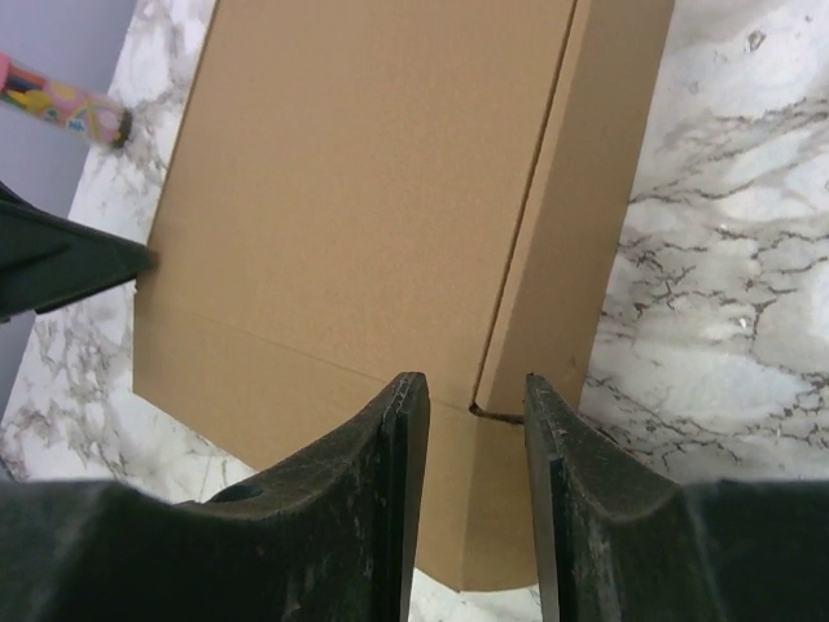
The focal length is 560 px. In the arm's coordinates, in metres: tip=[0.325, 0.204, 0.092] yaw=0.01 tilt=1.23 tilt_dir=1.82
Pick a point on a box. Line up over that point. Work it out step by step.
Box: pixel (397, 188)
Spot straight below the gripper: (600, 412)
Offset right in the picture ≈ -0.043 m
Offset up in the picture ≈ 0.077 m
Picture right, in the arm's axes = (cos(yaw), sin(yaw)) = (cos(0.01), sin(0.01)) = (1.000, 0.010)
Picture up, in the arm's axes = (-sin(yaw), cos(yaw)) = (-0.010, 1.000)
Move = offset right × picture right + offset up × picture up = -0.043 × (1.000, 0.010) + 0.077 × (-0.010, 1.000) = (-0.044, 0.077) m
Goal = tip + move = (0.325, 0.204) + (-0.044, 0.077) = (0.281, 0.281) m
Distance to move = √((-0.044)² + 0.077²) = 0.089 m
Lined up before the move (within 0.02 m)? 0.089 ≥ 0.02, so no
